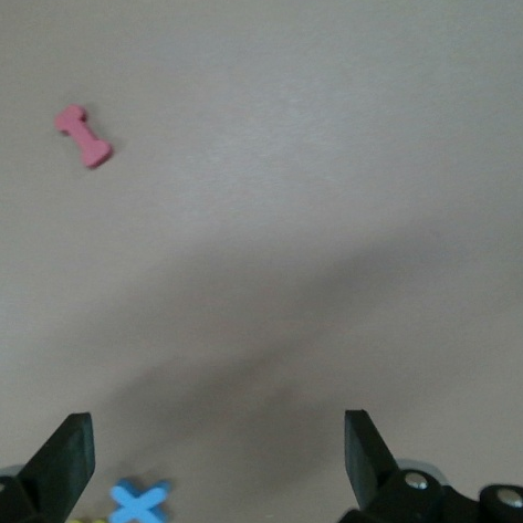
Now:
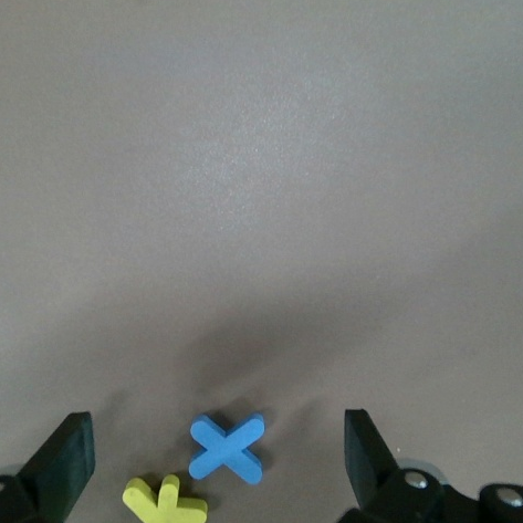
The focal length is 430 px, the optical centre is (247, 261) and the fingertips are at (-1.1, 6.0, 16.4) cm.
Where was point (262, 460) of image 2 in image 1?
[167, 515]
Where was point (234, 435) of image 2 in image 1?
[143, 497]
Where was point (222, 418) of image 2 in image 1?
[138, 482]
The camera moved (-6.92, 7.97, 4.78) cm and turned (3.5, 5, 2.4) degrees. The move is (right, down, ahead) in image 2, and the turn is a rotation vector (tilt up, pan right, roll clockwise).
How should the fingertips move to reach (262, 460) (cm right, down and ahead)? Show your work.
In image 1: (167, 515)
Lens distortion: small
With the camera's turn undone = (167, 515) rotated by (-3.5, -5, -2.4) degrees = (135, 562)
Disparity in x = 135 - 262 = -127 px
Pixels from centre = 135 - 247 = -112 px
Depth = (focal length * move right - pixels from centre * move ahead) / disparity = (430 * (-6.92) - (-112) * 4.78) / (-127) = (-2975.6 - (-535.36)) / (-127) = -2440.24 / (-127) = 19.2 cm
Right of the camera = (x - centre x) * depth / focal length = (262 - 247) * 19.2 / 430 = 0.7 cm
Down from the camera = (y - centre y) * depth / focal length = (460 - 261) * 19.2 / 430 = 8.9 cm
From the fingertips = (right, down, depth) - fingertips = (0.7, 8.9, 19.2) - (-1.1, 6.0, 16.4) = (1.8, 2.9, 2.8) cm
If I closed now, would that point be between the fingertips? no
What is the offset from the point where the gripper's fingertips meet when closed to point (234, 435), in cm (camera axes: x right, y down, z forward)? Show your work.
In image 1: (143, 497)
Lens distortion: small
With the camera's turn undone = (143, 497) rotated by (-3.5, -5, -2.4) degrees = (109, 544)
Disparity in x = 109 - 234 = -125 px
Pixels from centre = 109 - 247 = -138 px
Depth = (focal length * move right - pixels from centre * move ahead) / disparity = (430 * (-6.92) - (-138) * 4.78) / (-125) = (-2975.6 - (-659.64)) / (-125) = -2315.96 / (-125) = 18.5 cm
Right of the camera = (x - centre x) * depth / focal length = (234 - 247) * 18.5 / 430 = -0.6 cm
Down from the camera = (y - centre y) * depth / focal length = (435 - 261) * 18.5 / 430 = 7.5 cm
From the fingertips = (right, down, depth) - fingertips = (-0.6, 7.5, 18.5) - (-1.1, 6.0, 16.4) = (0.5, 1.5, 2.1) cm
If I closed now, would that point be between the fingertips? no
